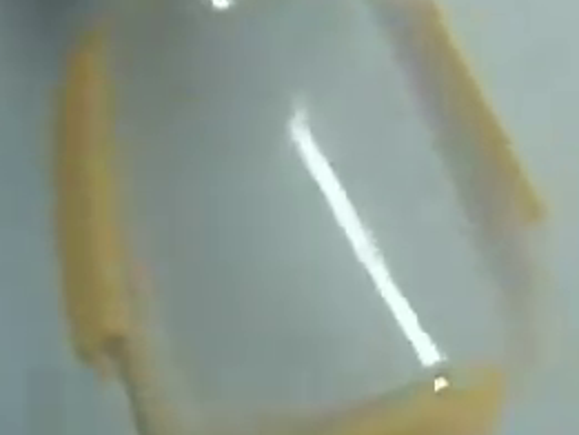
**Estimate depth: the point at column 478, row 16. Report lengths in cm. No need to be exact. Don't use digits.**
twenty-one centimetres

**Please compare the point at column 16, row 234 and the point at column 431, row 112 and say which is nearer to the camera.**
the point at column 16, row 234

**is the camera less than 9.9 centimetres away from the point at column 478, row 89
(Y/N)**
N

**how far past the point at column 167, row 289 is the point at column 498, row 214, depth-wise
Report lengths in cm. No need to be exact. Don't use digits.**
two centimetres

**distance camera the point at column 316, row 218
Report lengths in cm. No need to be exact. Don't use digits.**
fifteen centimetres

**Measure the straight-line distance from the point at column 431, row 112 to the point at column 478, row 16. Report lengths in cm. No need to be exact. Don't use digits.**
eight centimetres

